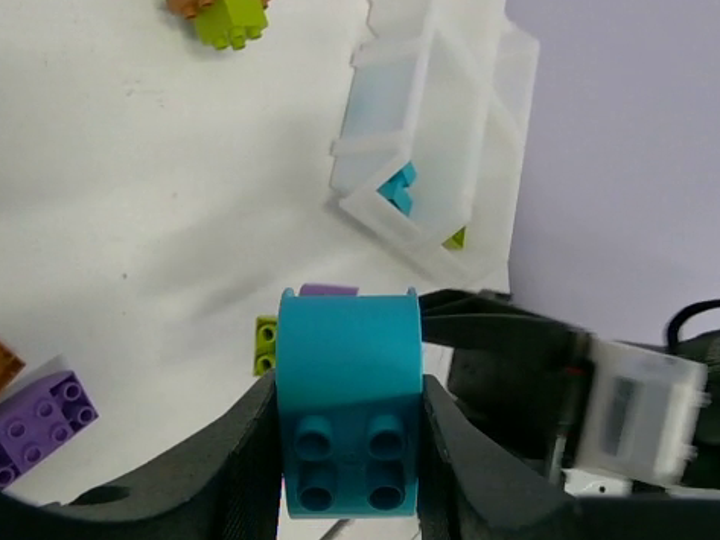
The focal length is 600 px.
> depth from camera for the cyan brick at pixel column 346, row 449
0.12 m
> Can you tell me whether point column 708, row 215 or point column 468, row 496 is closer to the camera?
point column 468, row 496
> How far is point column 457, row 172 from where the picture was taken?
0.58 m
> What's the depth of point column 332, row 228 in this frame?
0.53 m
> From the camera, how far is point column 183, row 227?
0.40 m
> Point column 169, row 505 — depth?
0.07 m
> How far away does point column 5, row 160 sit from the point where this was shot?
0.31 m
